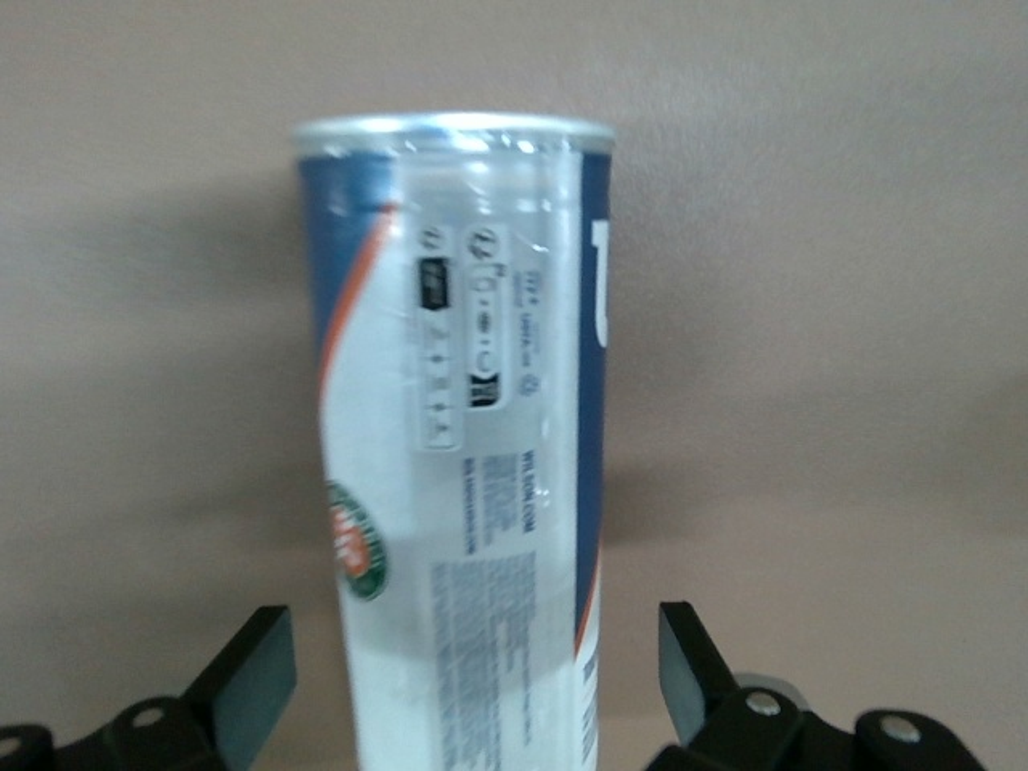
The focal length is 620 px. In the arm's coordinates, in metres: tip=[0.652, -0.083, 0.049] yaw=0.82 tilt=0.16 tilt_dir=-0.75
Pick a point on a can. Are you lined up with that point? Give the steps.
Can: at (458, 224)
Where the gripper would land: (477, 614)
Error right in the image: about 0.000 m
Error up in the image: about 0.100 m
Image right, in the arm's axes = (cos(yaw), sin(yaw)) = (cos(0.82), sin(0.82)) = (0.682, 0.731)
Image up, in the arm's axes = (-sin(yaw), cos(yaw)) = (-0.731, 0.682)
Move = error right * image right + error up * image up = 0.000 * (0.682, 0.731) + 0.100 * (-0.731, 0.682) = (-0.073, 0.068) m
Goal = tip + move = (0.652, -0.083) + (-0.073, 0.068) = (0.579, -0.015) m
Distance to move = sqrt((-0.073)^2 + 0.068^2) = 0.100 m
Lined up (within 0.02 m)? 0.100 >= 0.02, so no
